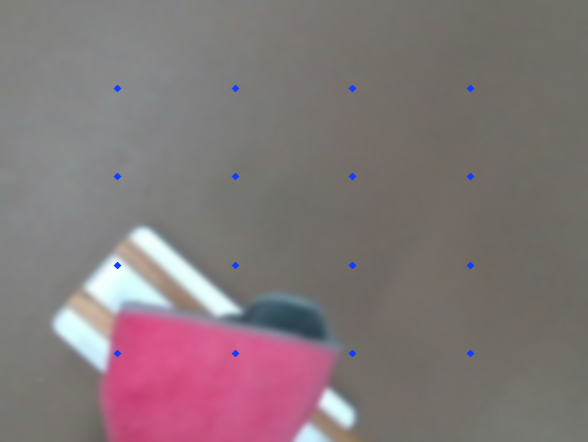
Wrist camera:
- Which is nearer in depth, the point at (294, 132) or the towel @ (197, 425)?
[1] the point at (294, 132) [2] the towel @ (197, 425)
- 2
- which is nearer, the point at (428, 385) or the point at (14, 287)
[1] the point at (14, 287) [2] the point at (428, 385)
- 1
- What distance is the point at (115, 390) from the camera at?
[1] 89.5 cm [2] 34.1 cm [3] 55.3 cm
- 2
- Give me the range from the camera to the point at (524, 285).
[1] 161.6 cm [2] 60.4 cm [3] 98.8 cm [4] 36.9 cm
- 2
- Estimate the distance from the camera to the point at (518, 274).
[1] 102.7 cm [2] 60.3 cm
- 2
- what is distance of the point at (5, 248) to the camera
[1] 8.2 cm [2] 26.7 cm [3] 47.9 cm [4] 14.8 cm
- 3
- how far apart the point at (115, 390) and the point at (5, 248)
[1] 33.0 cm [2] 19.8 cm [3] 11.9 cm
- 2
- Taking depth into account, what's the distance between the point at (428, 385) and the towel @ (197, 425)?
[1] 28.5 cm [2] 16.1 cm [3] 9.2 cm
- 1
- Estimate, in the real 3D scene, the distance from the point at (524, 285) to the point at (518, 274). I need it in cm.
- 1.2 cm
